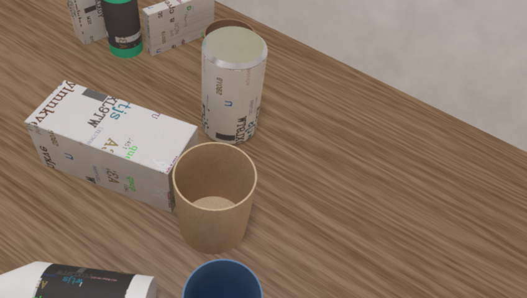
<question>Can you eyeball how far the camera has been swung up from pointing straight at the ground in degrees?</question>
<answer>39</answer>
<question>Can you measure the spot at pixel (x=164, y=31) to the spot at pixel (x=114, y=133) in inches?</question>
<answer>8.4</answer>
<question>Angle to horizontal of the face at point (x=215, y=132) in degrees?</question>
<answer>90</answer>
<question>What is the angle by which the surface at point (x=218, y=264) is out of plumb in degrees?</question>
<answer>0</answer>
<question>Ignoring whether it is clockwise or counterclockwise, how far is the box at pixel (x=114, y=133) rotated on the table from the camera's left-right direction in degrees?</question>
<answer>20</answer>
